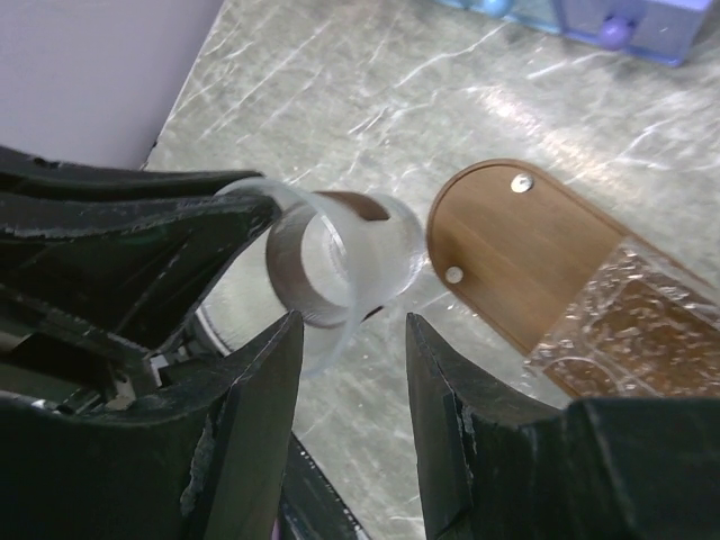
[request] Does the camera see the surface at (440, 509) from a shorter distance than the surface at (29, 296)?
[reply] Yes
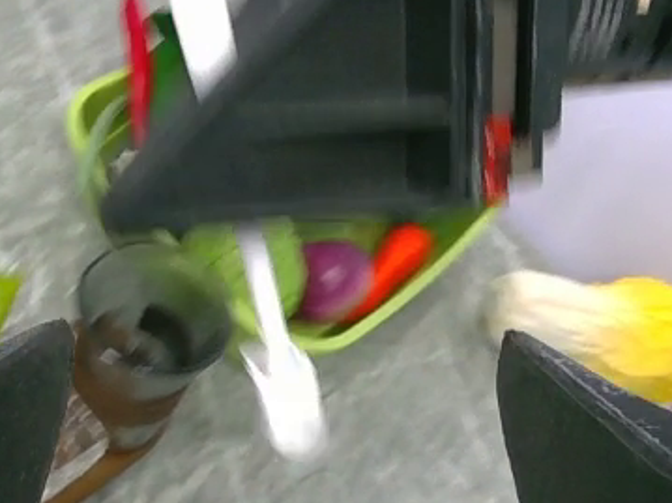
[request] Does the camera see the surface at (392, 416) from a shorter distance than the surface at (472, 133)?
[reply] No
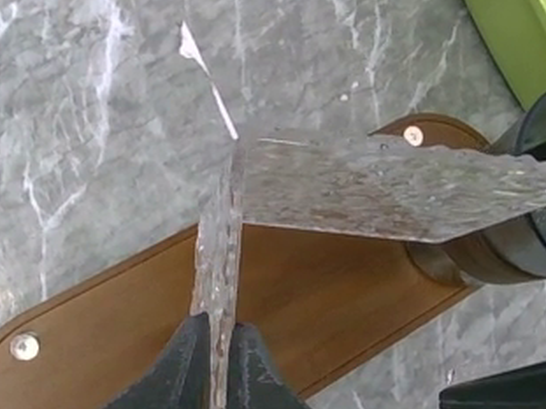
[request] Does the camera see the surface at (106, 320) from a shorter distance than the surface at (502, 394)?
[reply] No
